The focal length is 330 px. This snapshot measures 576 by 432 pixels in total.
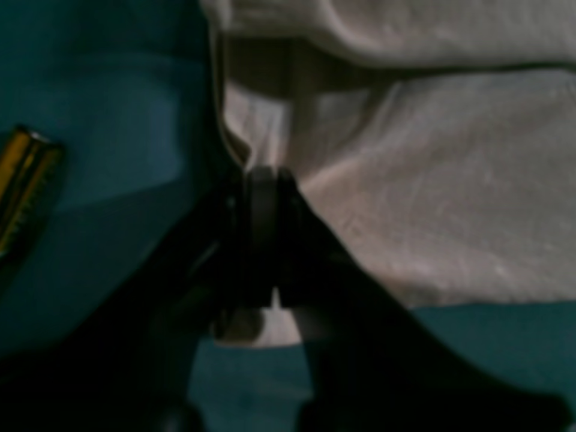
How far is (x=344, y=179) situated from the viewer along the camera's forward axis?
113mm

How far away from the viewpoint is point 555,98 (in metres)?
0.12

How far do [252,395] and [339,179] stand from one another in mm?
91

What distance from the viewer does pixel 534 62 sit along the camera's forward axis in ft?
0.38

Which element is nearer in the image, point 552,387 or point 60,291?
point 60,291

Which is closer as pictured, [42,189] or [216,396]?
[42,189]

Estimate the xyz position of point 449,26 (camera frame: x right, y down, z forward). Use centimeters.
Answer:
(5.1, -6.0, 10.8)

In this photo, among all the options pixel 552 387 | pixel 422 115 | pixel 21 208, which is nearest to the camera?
pixel 21 208

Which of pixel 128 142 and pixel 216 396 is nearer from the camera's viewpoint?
pixel 128 142

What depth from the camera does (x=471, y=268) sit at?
0.13m

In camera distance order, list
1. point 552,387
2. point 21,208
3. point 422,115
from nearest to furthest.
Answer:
1. point 21,208
2. point 422,115
3. point 552,387

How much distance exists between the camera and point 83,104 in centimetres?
9.9

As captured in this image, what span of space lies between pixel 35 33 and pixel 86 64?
0.055 feet

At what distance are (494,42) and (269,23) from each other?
72mm

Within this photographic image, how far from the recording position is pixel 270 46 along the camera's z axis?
0.330 ft

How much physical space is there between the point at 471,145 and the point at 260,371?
0.374 ft

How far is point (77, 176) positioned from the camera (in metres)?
0.10

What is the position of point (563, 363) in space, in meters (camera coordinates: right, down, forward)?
(0.125, 0.067, 0.157)

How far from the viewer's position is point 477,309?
0.446ft

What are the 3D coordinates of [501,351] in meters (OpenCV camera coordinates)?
(0.090, 0.057, 0.145)

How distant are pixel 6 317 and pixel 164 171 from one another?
0.08 metres

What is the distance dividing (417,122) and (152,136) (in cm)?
9.0

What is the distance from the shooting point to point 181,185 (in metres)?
0.11
